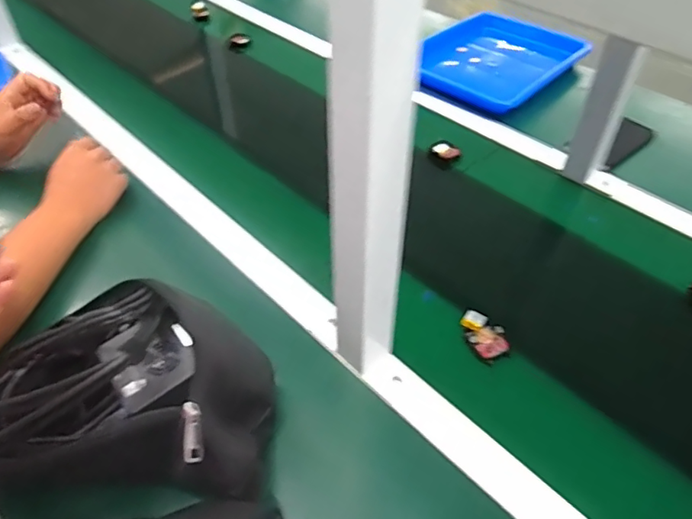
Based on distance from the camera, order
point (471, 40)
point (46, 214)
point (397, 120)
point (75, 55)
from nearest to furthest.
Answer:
point (397, 120) < point (46, 214) < point (471, 40) < point (75, 55)

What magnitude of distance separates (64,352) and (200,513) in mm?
167

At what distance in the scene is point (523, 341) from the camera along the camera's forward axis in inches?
34.20

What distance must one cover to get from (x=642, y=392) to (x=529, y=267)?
24.6 centimetres

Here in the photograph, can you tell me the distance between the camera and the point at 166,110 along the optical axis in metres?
1.330

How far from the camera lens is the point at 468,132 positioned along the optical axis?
772mm

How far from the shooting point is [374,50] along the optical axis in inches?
11.24

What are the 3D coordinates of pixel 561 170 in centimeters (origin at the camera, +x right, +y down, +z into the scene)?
(30.8, -12.8, 74.2)

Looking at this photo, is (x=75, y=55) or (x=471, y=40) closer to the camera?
(x=471, y=40)

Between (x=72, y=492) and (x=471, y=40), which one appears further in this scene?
(x=471, y=40)

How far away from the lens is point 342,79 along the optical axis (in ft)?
1.037

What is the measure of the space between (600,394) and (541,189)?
0.312m

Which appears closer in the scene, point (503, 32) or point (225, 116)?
point (503, 32)

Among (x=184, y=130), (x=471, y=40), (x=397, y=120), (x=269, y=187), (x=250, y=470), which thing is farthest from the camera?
(x=269, y=187)

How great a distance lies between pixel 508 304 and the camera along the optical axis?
35.10 inches

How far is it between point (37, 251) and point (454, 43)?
0.797 metres

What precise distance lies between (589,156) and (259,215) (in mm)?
1052

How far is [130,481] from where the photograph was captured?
41.2 cm

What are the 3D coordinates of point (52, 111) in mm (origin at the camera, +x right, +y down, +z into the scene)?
(-404, -206, 731)

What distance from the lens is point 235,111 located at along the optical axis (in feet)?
4.797

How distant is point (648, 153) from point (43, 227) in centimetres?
89.0

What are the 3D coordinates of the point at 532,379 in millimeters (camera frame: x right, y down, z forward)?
(307, 195, 869)

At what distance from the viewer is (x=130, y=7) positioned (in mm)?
2206
